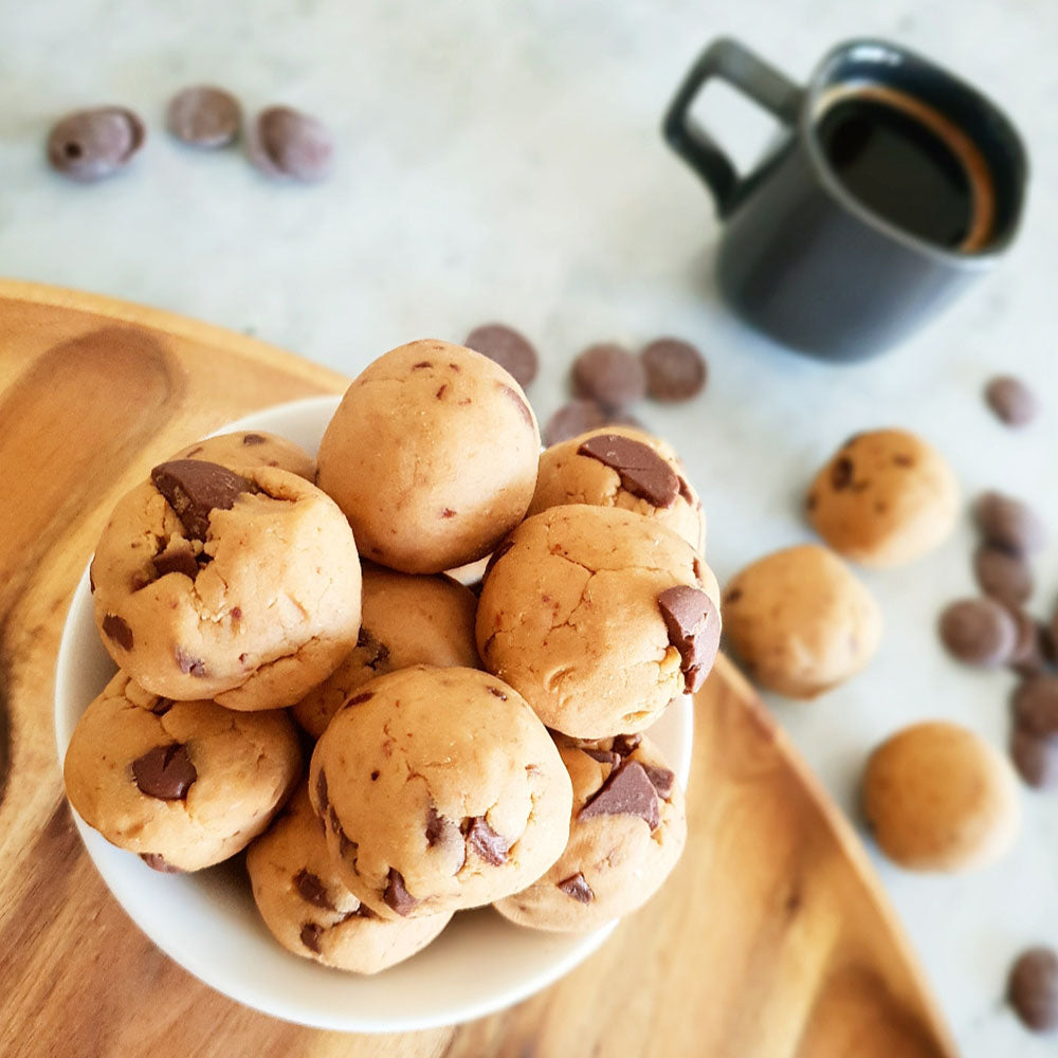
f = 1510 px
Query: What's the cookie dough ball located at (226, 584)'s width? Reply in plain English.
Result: A gripper closing on the cookie dough ball located at (226, 584) needs an opening of about 1.6 inches.
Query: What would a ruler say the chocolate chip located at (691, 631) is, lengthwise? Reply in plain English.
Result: Taking its longest dimension, the chocolate chip located at (691, 631) measures about 0.6 inches.
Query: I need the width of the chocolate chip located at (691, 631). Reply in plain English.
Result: The true width of the chocolate chip located at (691, 631) is 0.3 inches.
